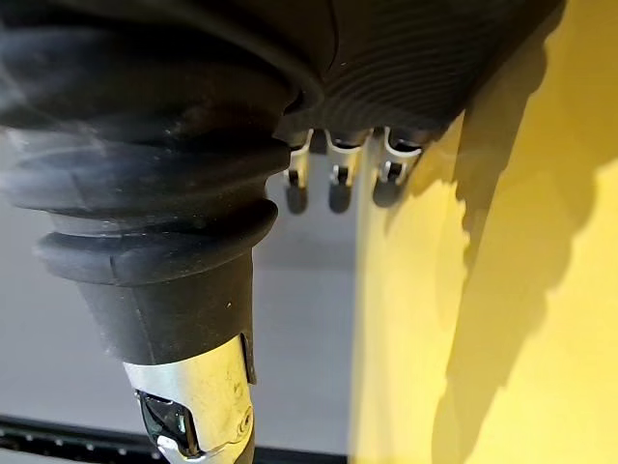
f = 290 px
> From the camera's point of view, is the surface at (459, 89) or the surface at (154, 139) farther away?
The surface at (459, 89) is deeper.
> How far is the surface at (154, 139) away from the surface at (491, 36)?
Looks like 7.1 cm.
> From the camera's point of view, how much farther is the surface at (483, 374) than the surface at (475, 268)?
Around 2.5 cm, I think.
> how far away is the surface at (573, 176) from the surface at (459, 89)
Roughly 4.3 cm.
> Check whether the surface at (481, 74) lies at a greater depth than the surface at (573, 176).
Yes
> From the camera's point of view, is the surface at (491, 36) more than 9 cm away?
No
> Give me the direct distance from the surface at (481, 74) to the surface at (475, 268).
roughly 5.1 cm
